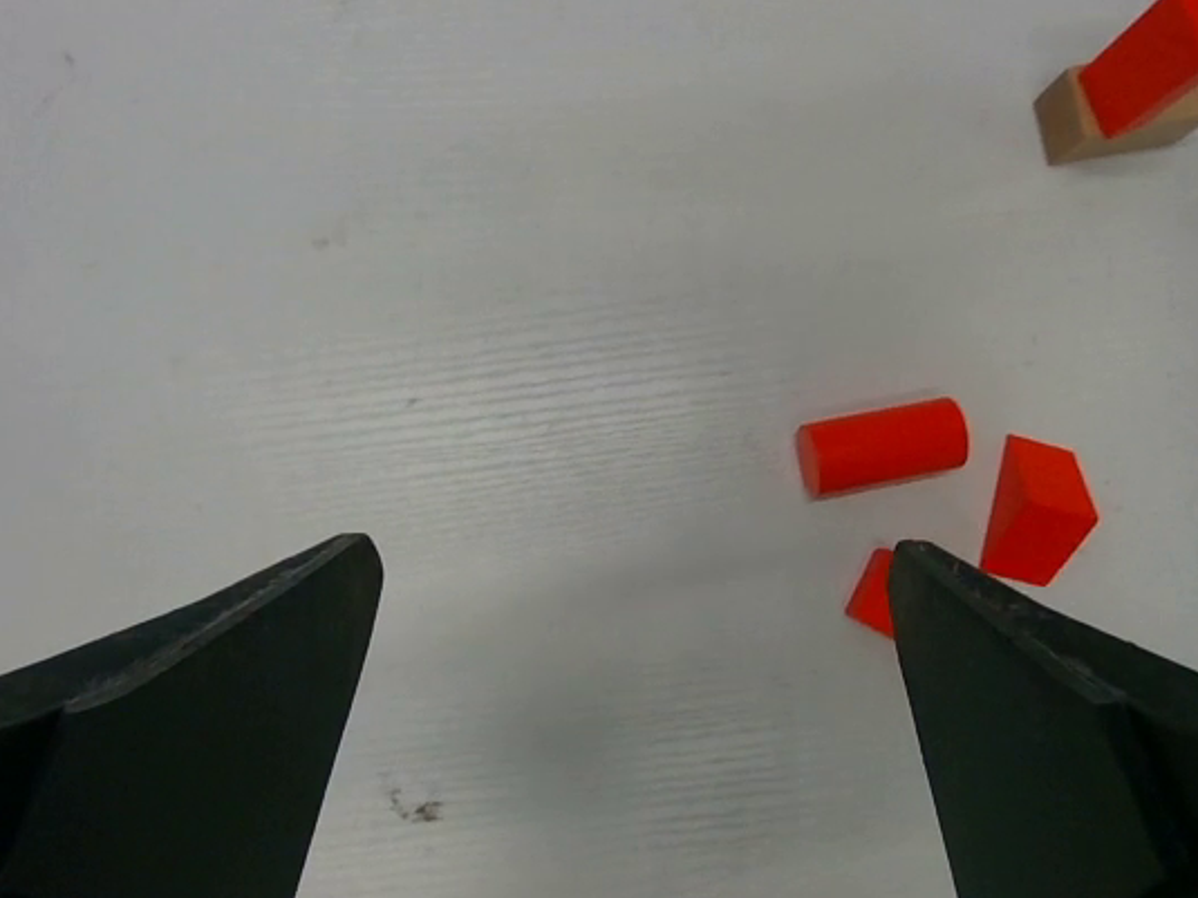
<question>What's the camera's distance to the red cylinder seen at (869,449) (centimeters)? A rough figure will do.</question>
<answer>27</answer>
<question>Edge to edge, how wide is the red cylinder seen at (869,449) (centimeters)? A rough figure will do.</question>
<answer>2</answer>
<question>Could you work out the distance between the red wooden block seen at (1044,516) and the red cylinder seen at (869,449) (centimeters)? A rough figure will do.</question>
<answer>6</answer>
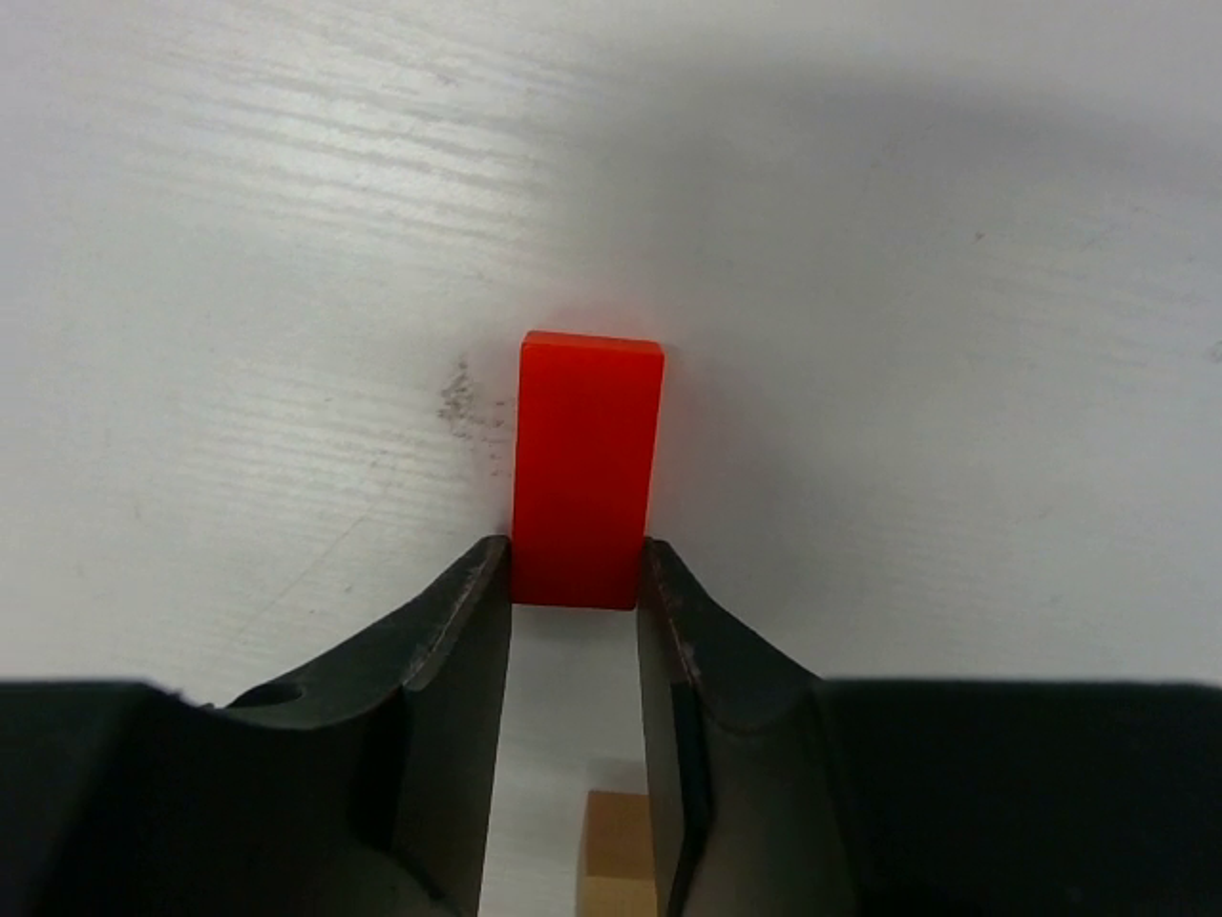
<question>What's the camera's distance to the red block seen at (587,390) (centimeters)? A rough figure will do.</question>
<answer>13</answer>
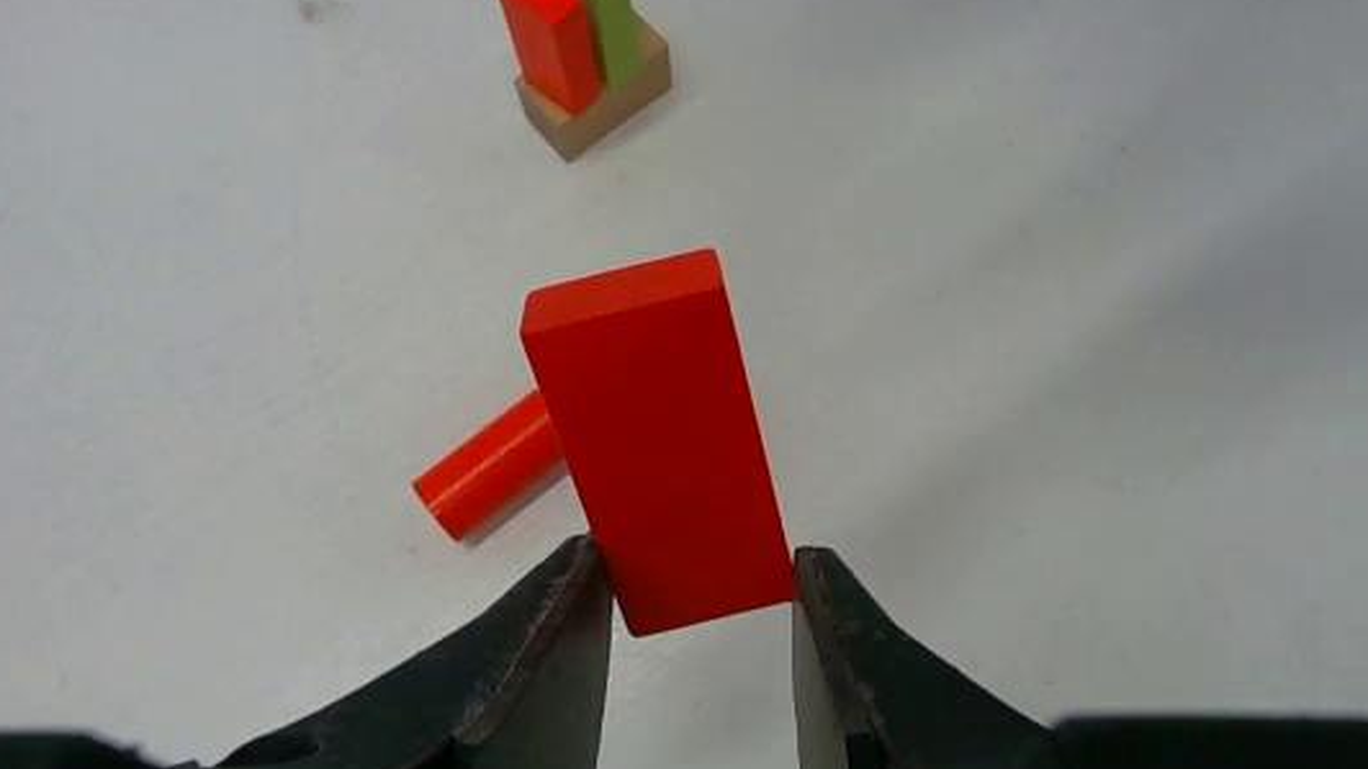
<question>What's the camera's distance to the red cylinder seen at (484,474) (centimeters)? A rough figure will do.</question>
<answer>31</answer>
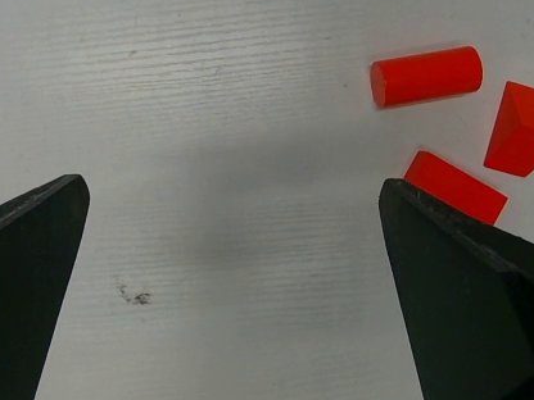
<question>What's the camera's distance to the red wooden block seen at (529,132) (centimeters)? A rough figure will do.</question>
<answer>25</answer>
